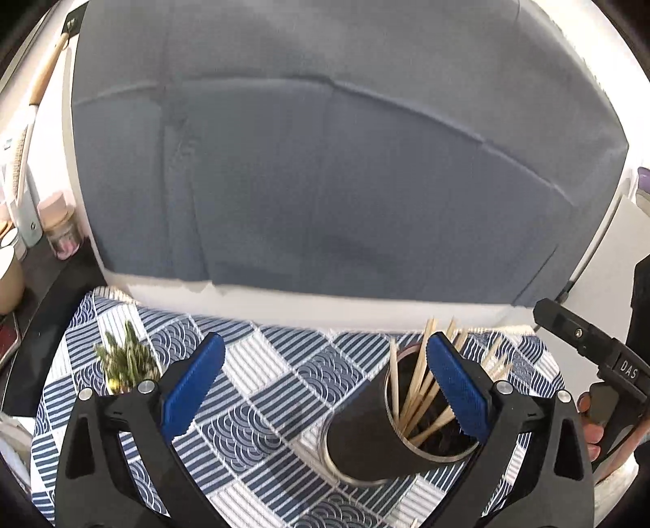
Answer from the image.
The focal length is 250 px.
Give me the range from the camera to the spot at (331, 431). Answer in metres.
~0.226 metres
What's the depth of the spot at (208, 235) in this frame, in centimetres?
~32.3 centimetres
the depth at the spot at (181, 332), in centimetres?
~30.4 centimetres
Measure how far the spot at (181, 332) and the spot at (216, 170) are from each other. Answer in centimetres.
~22.4 centimetres
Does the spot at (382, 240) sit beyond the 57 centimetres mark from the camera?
No
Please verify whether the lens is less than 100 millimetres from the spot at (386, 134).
No
